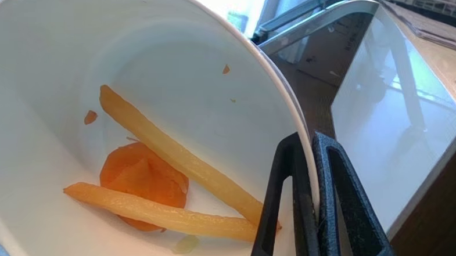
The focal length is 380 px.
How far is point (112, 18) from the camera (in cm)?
12.8
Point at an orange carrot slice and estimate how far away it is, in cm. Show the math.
Position in the image: (142, 174)
Edges: (106, 160), (188, 184)
Span in the image = √((188 - 106)² + (184 - 160)²) = 85 px
Actual span ≈ 3.7 cm
Depth = focal length × actual span / span in the image = 380 × 3.7 / 85 = 16.5 cm
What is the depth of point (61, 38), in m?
0.13
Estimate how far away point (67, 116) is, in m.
0.15
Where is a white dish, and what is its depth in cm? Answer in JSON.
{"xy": [81, 122], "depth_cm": 15.8}
